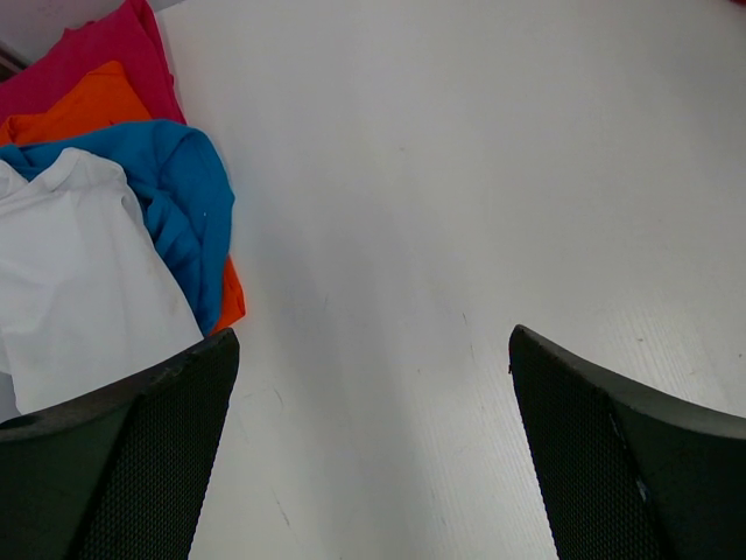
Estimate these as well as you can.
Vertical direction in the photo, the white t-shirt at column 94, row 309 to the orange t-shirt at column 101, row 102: up.
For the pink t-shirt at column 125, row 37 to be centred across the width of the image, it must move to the right.
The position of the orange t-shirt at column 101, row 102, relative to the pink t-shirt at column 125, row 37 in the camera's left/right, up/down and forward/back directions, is 1.8 centimeters to the left, 5.9 centimeters down and 0.5 centimeters back.
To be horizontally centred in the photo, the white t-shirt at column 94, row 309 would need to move right.
